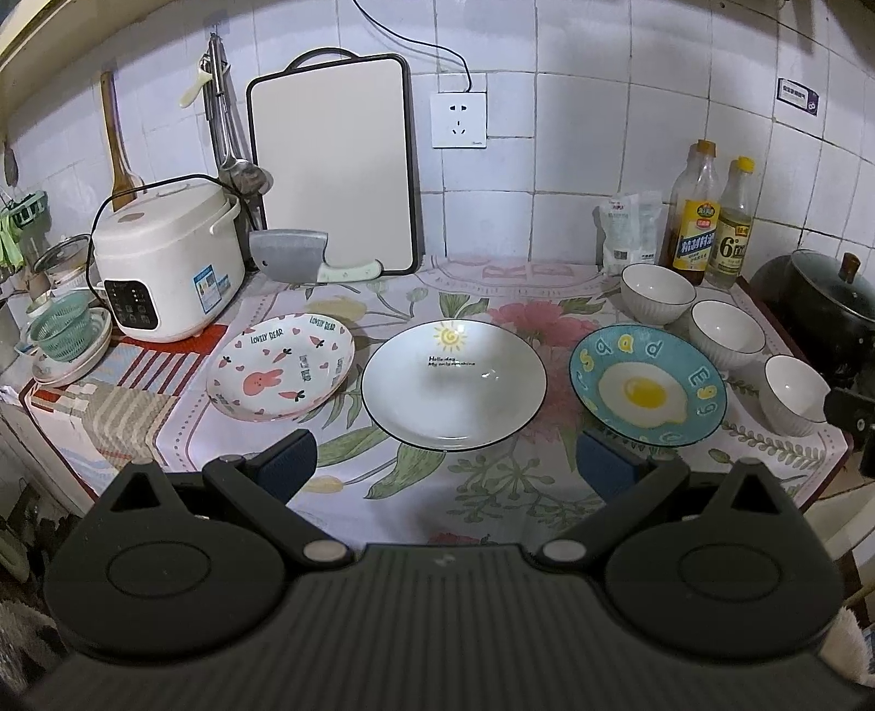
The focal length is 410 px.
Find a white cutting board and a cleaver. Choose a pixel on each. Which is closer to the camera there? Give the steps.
White cutting board: pixel (332, 132), depth ≈ 58.0 cm
Cleaver: pixel (287, 255), depth ≈ 68.2 cm
Depths: 58.0 < 68.2
Closer to the camera: white cutting board
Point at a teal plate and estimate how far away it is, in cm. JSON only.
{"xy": [648, 386], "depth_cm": 45.0}
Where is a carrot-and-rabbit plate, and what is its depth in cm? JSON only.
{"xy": [284, 366], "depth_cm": 51.2}
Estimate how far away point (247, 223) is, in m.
0.672
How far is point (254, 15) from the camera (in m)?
0.468
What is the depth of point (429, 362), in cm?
51.0
